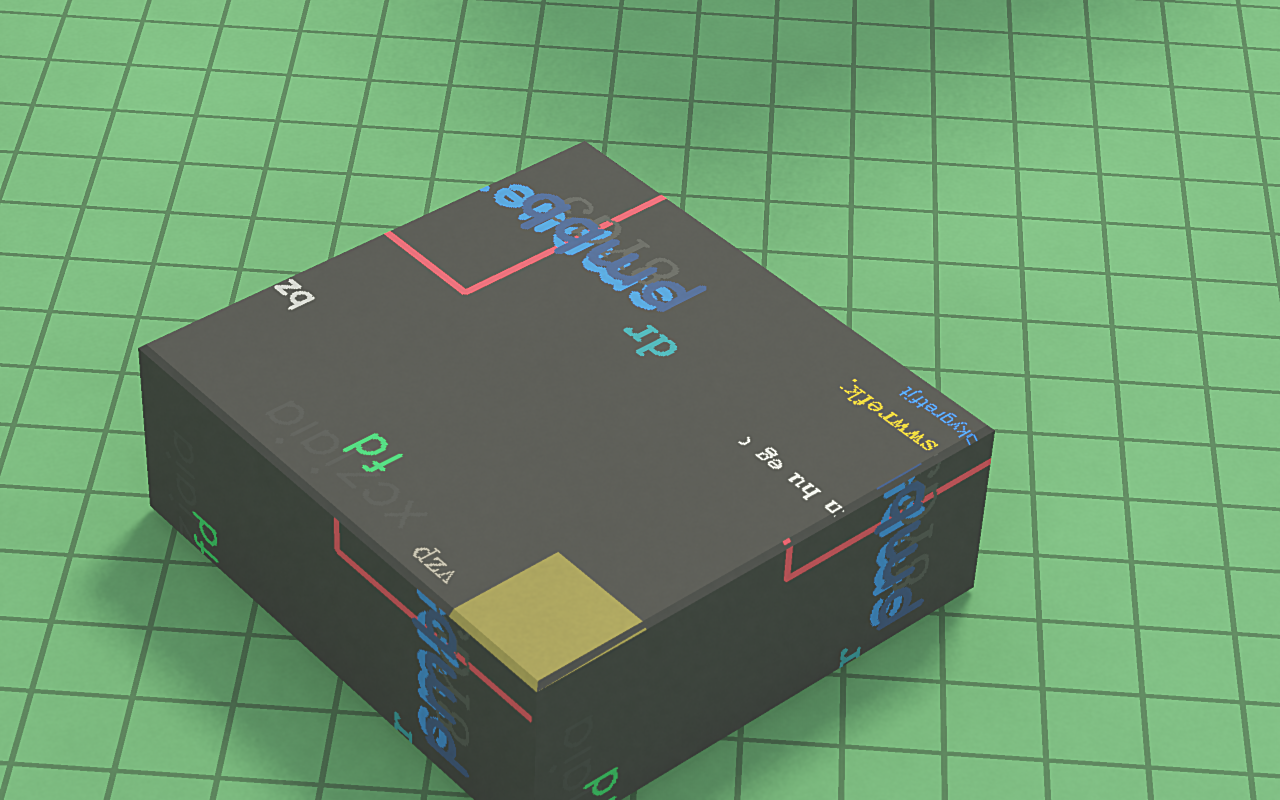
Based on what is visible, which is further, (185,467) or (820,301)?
(820,301)

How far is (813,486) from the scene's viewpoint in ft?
1.404

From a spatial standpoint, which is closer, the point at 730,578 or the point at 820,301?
the point at 730,578

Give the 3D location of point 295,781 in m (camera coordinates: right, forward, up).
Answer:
(-0.044, 0.425, -0.049)

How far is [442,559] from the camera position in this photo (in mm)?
415

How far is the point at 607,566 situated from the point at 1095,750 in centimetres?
7.1

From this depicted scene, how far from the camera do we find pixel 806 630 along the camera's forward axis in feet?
1.421

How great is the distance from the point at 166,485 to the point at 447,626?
0.213 feet

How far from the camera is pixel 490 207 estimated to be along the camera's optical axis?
0.472 meters

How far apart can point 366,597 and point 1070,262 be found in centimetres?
14.6

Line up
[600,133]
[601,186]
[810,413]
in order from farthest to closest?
[600,133]
[601,186]
[810,413]

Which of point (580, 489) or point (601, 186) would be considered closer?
point (580, 489)

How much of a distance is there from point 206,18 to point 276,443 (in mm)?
150

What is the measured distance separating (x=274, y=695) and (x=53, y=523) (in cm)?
4.7

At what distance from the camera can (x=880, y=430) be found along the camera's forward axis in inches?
17.21

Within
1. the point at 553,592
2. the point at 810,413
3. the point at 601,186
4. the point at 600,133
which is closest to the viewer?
the point at 553,592

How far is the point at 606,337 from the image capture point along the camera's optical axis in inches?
17.73

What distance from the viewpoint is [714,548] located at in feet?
1.372

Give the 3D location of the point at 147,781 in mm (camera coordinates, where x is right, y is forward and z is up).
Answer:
(-63, 424, -49)

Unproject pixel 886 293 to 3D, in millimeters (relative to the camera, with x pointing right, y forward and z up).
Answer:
(38, 509, 16)

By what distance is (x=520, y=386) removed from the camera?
0.441m

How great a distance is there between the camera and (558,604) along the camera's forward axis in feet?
1.342

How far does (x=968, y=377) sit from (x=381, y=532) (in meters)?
0.113
